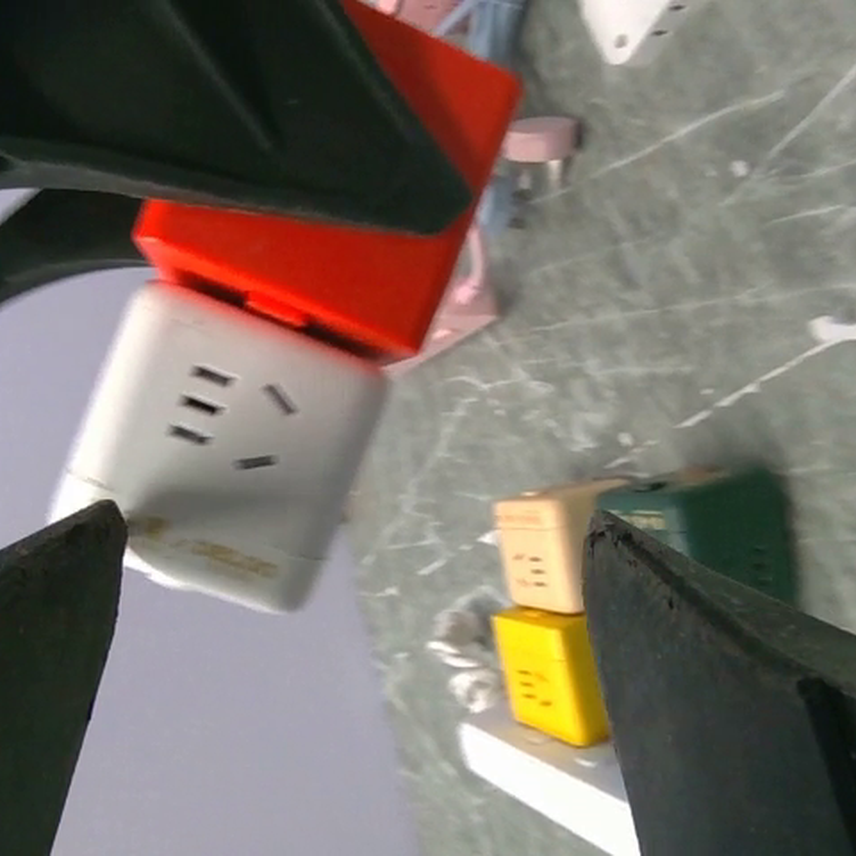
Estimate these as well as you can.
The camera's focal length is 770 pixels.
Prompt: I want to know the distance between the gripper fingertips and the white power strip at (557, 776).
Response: 0.259 meters.

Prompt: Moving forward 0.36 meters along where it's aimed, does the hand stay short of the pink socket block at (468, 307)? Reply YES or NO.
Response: NO

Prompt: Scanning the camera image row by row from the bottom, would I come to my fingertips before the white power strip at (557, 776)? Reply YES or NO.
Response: NO.

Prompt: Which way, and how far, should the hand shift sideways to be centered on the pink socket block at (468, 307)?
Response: Looks like 0.053 meters right.

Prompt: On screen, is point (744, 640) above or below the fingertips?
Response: Point (744, 640) appears below the fingertips in the picture.

